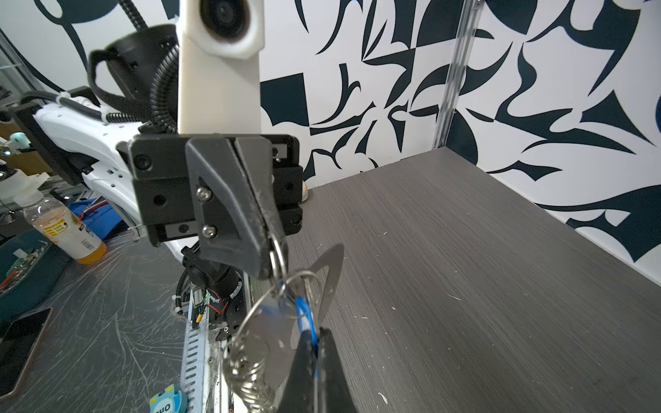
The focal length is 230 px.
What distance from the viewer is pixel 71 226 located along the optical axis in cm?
54.6

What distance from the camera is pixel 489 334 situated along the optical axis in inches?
15.20

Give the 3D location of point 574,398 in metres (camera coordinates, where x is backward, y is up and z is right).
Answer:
(-0.320, -0.245, 0.360)

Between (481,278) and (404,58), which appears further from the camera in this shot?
(404,58)

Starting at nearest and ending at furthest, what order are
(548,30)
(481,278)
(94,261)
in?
(481,278) < (548,30) < (94,261)

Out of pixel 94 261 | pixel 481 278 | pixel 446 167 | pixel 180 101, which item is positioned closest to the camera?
pixel 180 101

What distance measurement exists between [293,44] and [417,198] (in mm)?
487

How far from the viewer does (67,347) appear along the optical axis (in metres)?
0.448

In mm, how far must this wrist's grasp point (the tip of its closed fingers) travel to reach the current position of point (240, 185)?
70

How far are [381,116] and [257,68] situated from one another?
0.684 metres

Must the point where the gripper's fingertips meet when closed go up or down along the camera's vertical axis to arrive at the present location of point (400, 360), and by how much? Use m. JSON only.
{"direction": "down", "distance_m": 0.180}

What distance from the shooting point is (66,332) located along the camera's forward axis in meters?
0.470

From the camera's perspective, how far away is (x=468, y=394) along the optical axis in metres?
0.335

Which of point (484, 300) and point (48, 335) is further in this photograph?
point (48, 335)

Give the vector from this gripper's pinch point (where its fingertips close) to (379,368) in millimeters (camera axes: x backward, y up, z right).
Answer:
(-275, -189, 105)

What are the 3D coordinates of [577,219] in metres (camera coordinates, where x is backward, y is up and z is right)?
(-0.527, -0.021, 0.601)

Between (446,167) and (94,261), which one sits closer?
(94,261)

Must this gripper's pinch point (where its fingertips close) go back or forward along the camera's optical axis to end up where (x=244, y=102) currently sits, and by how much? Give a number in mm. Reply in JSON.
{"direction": "forward", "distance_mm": 48}

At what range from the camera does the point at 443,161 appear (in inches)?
29.50

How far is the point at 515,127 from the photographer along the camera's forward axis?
0.603 m

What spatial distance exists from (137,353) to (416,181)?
757mm

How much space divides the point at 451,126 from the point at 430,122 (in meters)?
0.071

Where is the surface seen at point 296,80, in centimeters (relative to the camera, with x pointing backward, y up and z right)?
(-60.3, 31.4, -4.8)

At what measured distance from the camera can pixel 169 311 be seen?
479 mm

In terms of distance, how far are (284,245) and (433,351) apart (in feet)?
1.343

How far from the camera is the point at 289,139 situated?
168 mm

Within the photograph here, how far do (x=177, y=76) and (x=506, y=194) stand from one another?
0.759 metres
